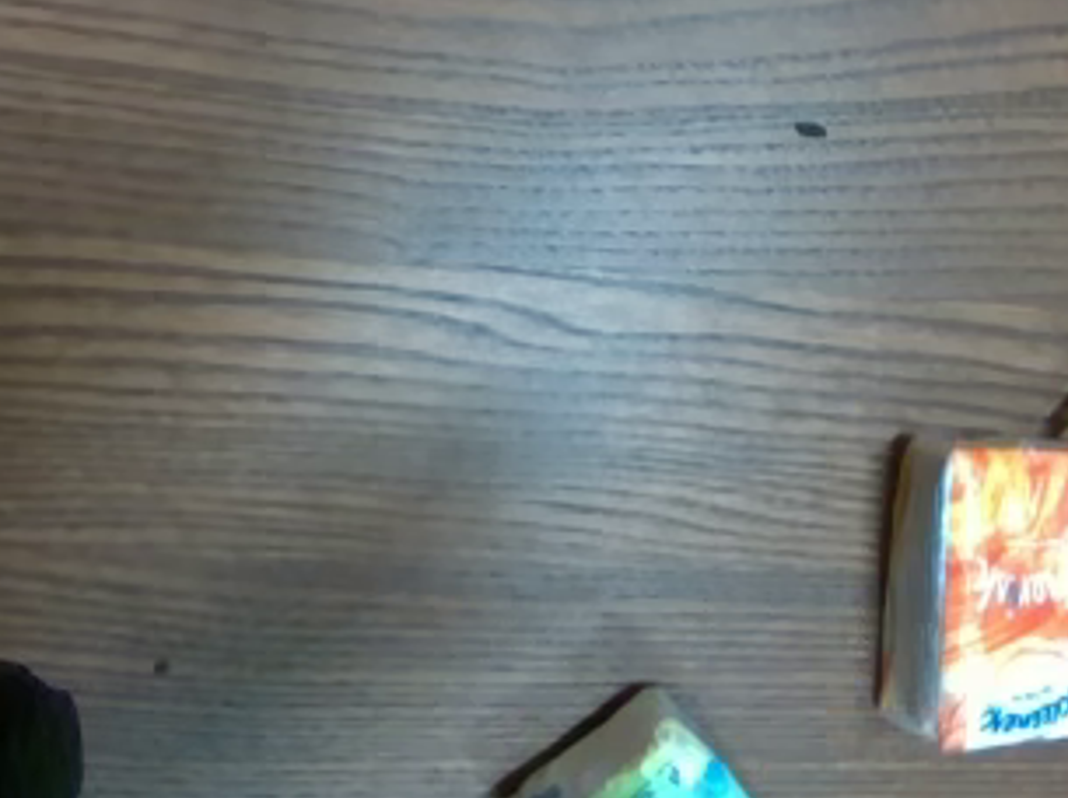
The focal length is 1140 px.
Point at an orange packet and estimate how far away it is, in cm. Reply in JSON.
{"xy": [996, 586], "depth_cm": 27.8}
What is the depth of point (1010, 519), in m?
0.279
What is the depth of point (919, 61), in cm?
30.0
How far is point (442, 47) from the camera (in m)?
0.272
